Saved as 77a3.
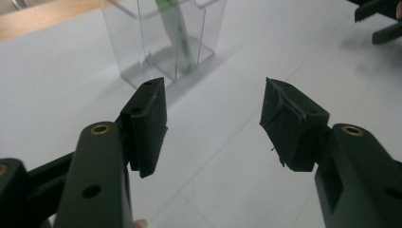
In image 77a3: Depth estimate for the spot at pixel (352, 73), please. Approx. 12.3 in
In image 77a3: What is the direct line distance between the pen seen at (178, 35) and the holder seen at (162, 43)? Approx. 0.8 in
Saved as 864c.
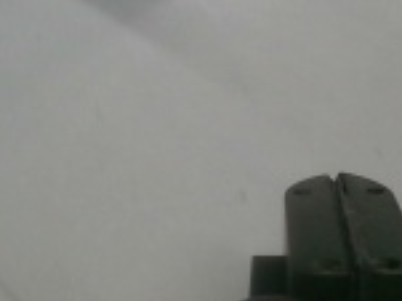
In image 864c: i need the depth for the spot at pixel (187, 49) Approx. 7.6 in
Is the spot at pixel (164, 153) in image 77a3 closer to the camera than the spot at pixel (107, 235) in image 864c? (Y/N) N
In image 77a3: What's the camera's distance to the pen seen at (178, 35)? Approx. 8.6 in
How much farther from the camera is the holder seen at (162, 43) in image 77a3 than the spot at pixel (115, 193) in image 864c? 1.6 in
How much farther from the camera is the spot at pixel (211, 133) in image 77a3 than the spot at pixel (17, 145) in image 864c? 1.5 in
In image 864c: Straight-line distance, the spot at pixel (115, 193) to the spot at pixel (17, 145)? Approx. 1.5 in
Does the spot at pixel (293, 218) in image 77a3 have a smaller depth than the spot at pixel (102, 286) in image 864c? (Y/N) N
